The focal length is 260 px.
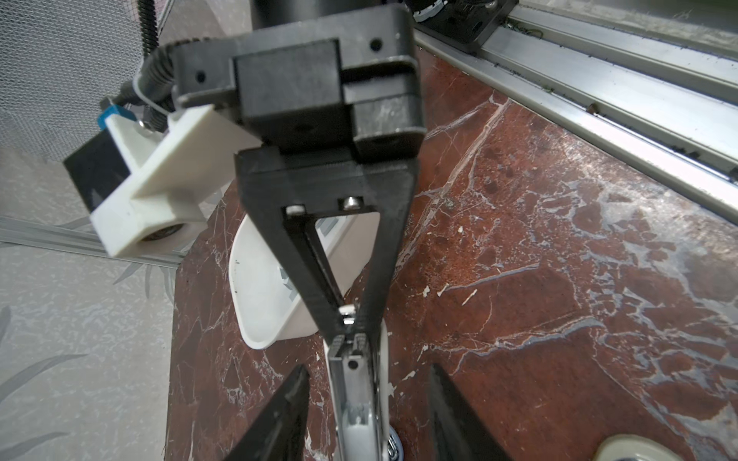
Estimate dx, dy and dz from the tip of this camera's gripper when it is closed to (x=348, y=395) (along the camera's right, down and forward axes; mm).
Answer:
(-7, 10, 6)

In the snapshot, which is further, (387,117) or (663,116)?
(663,116)

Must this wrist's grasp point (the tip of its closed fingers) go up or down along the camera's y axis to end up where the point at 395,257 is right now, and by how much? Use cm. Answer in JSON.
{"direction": "up", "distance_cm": 4.1}

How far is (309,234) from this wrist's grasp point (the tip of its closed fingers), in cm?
5.9

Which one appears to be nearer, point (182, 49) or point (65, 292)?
point (182, 49)

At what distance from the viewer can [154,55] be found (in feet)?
0.32

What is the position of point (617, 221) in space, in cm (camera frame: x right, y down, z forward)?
(14.6, -0.4, 15.1)

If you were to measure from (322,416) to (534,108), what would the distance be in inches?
12.44

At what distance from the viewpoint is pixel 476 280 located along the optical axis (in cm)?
19.3

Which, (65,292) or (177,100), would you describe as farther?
(65,292)

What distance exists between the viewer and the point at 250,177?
0.09 metres

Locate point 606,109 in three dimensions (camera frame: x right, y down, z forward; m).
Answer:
(0.158, -0.074, 0.171)

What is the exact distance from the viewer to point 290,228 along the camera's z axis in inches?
3.91

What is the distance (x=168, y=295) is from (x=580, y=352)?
828 mm

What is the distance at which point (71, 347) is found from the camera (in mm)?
491

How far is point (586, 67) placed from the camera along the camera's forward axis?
0.599 feet

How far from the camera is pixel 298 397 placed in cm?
8.0

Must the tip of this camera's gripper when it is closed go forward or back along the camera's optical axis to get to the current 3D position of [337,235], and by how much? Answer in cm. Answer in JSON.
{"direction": "forward", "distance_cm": 10.7}

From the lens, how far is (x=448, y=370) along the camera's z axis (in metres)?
0.19

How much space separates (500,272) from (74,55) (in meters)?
0.68

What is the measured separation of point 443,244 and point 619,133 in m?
0.13

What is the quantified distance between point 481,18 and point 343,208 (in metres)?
0.26

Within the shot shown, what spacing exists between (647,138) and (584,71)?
61mm

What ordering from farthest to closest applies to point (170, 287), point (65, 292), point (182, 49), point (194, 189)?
point (170, 287) > point (65, 292) > point (194, 189) > point (182, 49)

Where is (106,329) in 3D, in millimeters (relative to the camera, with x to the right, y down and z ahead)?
(-550, 196, 543)

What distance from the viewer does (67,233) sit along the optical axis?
0.58m

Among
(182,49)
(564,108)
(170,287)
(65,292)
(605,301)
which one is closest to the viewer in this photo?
(182,49)
